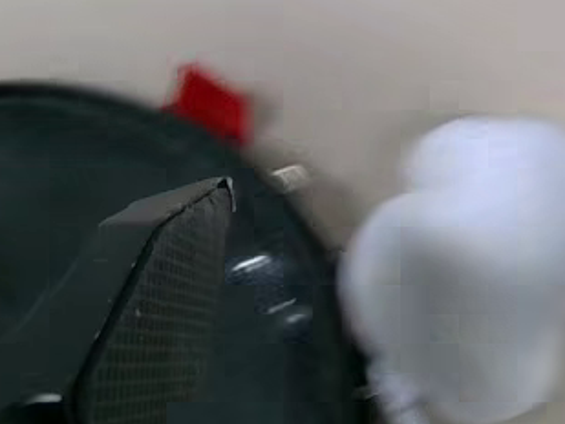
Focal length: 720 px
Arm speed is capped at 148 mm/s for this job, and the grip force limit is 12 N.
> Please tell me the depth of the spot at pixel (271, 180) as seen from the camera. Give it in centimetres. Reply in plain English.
The distance between the lens and the spot at pixel (271, 180) is 19.8cm.
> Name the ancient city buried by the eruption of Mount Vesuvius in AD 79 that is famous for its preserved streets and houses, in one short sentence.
The city was Pompeii.
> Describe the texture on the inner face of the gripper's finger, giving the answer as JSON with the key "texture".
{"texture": "fine grid of small raised squares"}
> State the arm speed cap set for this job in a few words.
148 mm/s
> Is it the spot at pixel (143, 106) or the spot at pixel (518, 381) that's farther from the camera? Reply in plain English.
Of the spot at pixel (143, 106) and the spot at pixel (518, 381), the one farther from the camera is the spot at pixel (143, 106).
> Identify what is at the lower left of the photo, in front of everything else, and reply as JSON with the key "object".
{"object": "gripper finger"}
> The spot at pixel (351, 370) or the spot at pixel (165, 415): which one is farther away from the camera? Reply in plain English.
Of the spot at pixel (351, 370) and the spot at pixel (165, 415), the more distant from the viewpoint is the spot at pixel (351, 370).
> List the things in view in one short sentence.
A dark gripper finger, a large dark round object, a small red object, a blurry white rounded object and some small shiny bits are on a pale surface.
